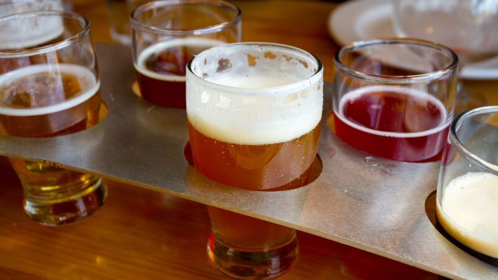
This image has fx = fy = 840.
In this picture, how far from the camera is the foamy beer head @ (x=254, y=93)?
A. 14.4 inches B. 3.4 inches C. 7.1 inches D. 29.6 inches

A. 14.4 inches

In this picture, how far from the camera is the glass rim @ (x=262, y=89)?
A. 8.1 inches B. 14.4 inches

B. 14.4 inches

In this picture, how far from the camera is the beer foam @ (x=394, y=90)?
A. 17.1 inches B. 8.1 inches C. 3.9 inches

A. 17.1 inches

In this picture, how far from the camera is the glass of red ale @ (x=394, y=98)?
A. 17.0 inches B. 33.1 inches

A. 17.0 inches

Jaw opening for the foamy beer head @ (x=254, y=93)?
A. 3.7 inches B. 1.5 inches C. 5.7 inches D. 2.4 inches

D. 2.4 inches

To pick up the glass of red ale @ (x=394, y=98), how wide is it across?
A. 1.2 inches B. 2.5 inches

B. 2.5 inches

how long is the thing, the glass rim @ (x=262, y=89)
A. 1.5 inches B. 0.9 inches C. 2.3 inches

C. 2.3 inches

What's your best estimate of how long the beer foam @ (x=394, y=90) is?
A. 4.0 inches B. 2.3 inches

B. 2.3 inches

